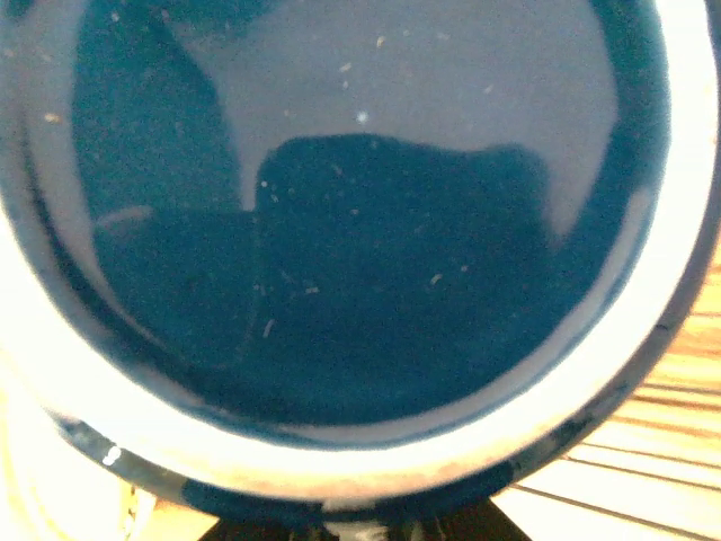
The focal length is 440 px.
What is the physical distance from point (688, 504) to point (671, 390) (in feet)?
0.169

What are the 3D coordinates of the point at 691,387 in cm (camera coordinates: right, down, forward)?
(14.6, 5.1, 19.1)

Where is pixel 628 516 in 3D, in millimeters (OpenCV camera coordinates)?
(129, 118, 209)

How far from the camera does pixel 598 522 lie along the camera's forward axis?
216 millimetres

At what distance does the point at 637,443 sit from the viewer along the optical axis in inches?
8.04

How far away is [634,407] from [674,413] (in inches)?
0.59

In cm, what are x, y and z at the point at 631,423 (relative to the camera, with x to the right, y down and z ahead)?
(12.8, 7.2, 20.5)

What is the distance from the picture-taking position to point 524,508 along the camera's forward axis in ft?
0.771

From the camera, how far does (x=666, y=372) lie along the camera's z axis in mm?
196

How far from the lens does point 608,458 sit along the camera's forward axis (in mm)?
211

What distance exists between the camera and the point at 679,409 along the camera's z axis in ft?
0.637

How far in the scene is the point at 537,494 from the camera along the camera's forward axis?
0.231 m

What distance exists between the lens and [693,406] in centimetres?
19.1

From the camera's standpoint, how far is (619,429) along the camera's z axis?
208 mm
